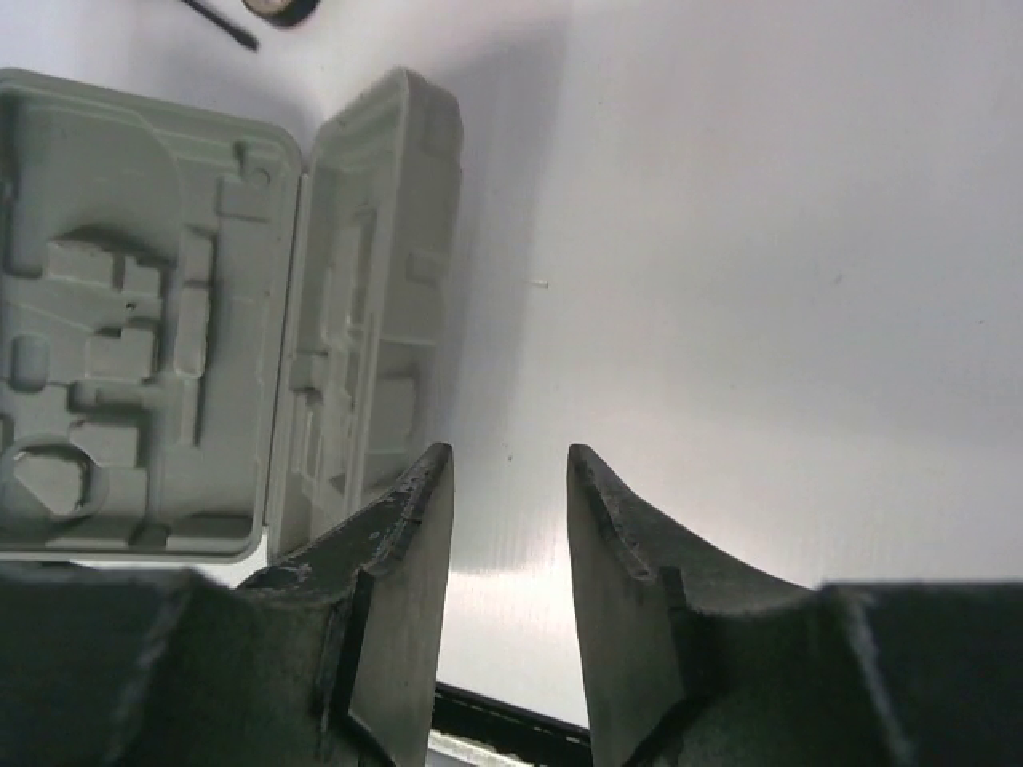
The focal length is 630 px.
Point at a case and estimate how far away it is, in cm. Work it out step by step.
Pixel: (221, 304)
Edges: (230, 117), (230, 560)
Apparent span = 560 - 117 = 443 px
Physical span ~ 20.2 cm
Distance = focal length * physical span / apparent span = 630 * 20.2 / 443 = 28.7 cm
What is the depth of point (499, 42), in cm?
24.8
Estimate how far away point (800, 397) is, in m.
0.212
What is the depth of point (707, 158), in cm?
22.0
